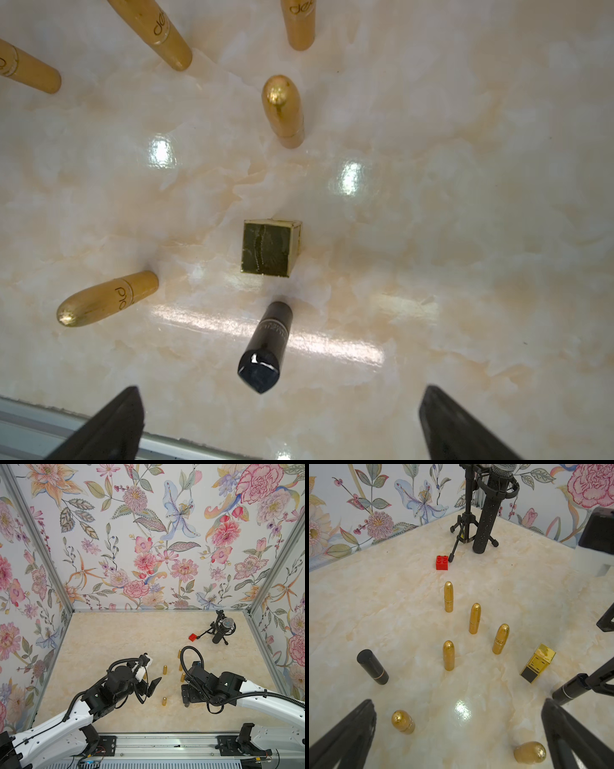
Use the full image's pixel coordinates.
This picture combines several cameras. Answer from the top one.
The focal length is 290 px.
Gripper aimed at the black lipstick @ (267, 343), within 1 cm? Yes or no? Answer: no
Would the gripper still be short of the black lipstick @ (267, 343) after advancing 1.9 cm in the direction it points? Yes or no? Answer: yes
